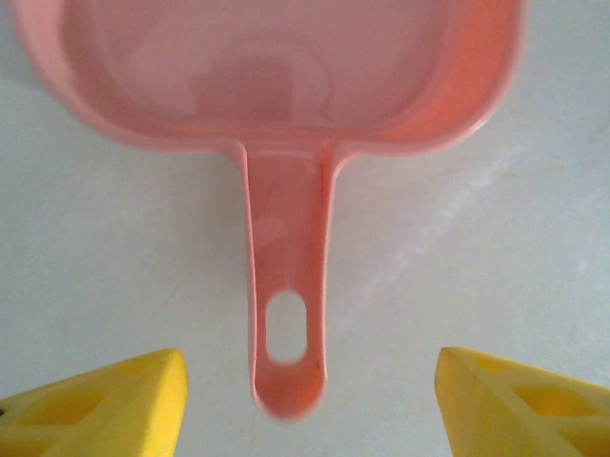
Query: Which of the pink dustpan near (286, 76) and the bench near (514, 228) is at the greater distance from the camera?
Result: The bench
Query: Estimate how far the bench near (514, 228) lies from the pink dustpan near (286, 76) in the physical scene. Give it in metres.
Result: Approximately 0.11m
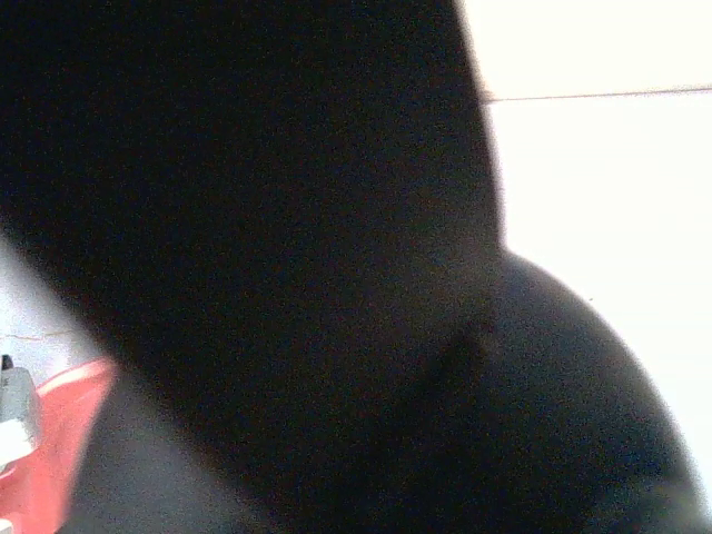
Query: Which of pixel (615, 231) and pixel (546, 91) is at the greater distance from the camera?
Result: Pixel (546, 91)
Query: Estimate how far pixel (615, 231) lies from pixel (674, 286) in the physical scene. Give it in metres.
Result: Approximately 0.06m
